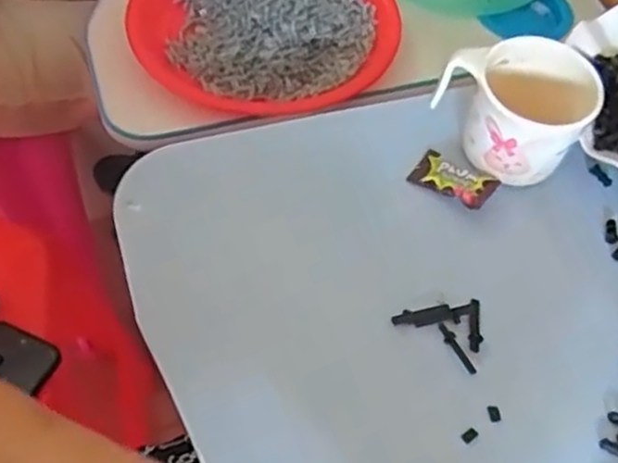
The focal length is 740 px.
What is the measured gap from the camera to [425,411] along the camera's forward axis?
412mm

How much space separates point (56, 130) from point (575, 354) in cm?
70.8

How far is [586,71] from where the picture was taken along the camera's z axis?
1.497 ft

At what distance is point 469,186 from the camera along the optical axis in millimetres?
475

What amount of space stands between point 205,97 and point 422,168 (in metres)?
0.209

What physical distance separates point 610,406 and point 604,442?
0.023m

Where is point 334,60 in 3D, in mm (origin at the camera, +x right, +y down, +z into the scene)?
(22, -146, 631)

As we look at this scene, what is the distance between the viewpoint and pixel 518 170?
1.538 ft

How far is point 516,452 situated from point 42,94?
0.683 m

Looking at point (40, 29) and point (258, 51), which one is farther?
point (40, 29)

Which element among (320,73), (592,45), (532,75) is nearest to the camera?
(532,75)

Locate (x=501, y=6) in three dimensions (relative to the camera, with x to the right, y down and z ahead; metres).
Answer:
(0.185, -0.215, 0.705)

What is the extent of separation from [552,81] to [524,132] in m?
0.052

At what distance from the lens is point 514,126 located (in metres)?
0.446

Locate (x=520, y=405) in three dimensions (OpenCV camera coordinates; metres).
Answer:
(0.119, 0.098, 0.414)

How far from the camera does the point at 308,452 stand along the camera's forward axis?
0.406 m

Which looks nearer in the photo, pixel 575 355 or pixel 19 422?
pixel 19 422

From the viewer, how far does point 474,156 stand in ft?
1.583

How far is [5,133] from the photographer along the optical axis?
890mm

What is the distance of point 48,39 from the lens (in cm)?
91.3

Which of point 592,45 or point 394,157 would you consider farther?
point 592,45

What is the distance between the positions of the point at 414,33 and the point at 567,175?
0.283 meters

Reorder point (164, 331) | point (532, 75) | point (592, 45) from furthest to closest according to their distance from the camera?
point (592, 45)
point (532, 75)
point (164, 331)
